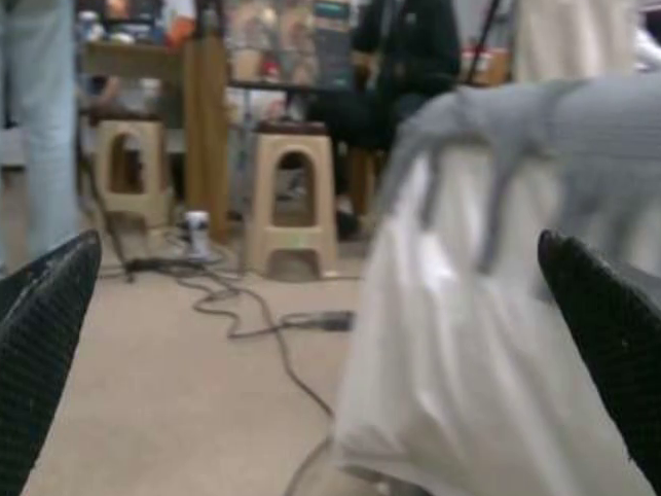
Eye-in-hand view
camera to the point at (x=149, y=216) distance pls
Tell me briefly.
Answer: 2.16 m.
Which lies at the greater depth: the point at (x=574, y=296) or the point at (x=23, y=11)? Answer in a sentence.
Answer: The point at (x=23, y=11) is further away.
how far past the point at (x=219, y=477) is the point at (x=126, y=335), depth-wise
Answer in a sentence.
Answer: The point at (x=126, y=335) is farther by 0.44 m.
